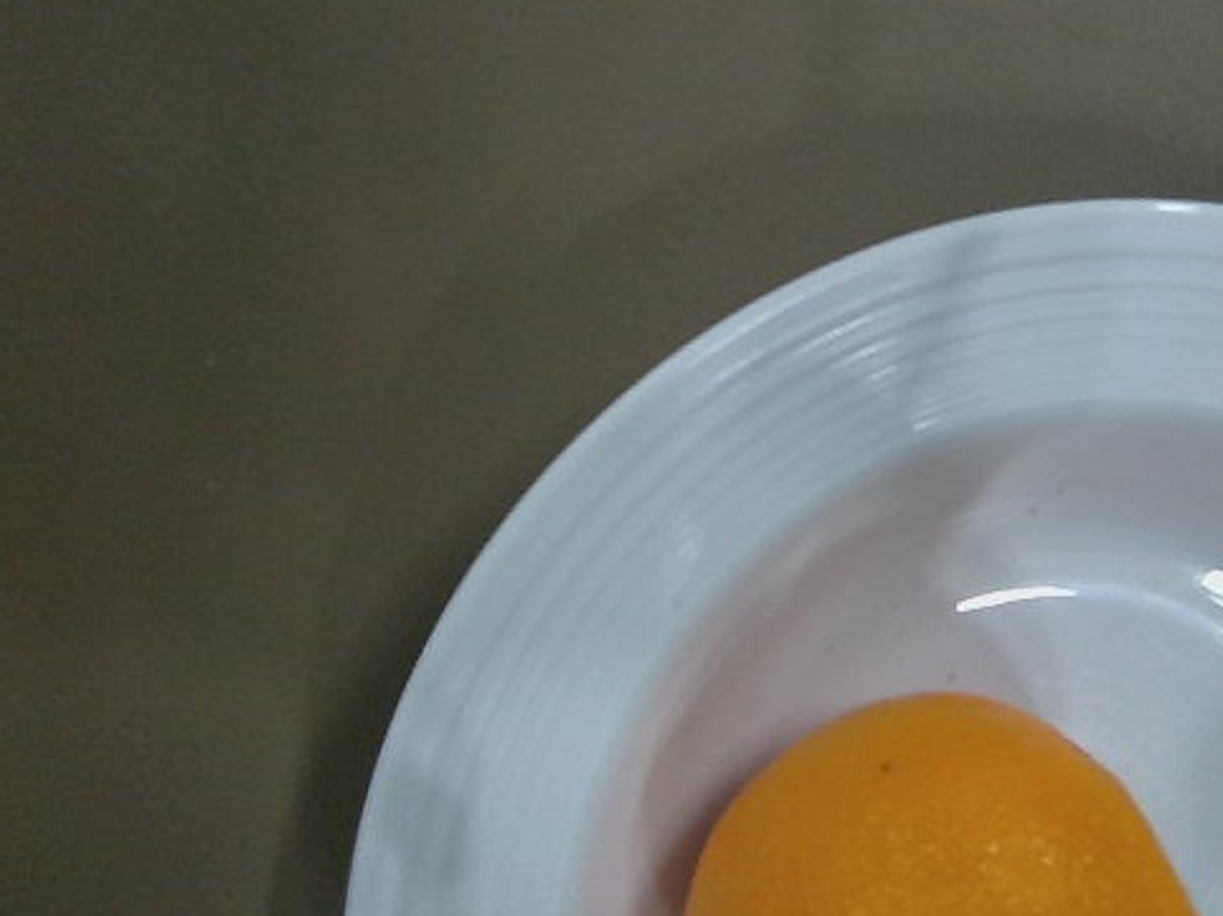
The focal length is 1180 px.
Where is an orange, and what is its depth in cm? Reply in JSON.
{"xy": [935, 841], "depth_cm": 13.9}
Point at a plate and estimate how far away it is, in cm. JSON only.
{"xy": [1201, 480], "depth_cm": 18.1}
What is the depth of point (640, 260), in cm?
19.4
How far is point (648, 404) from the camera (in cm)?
16.4
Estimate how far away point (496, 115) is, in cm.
19.1
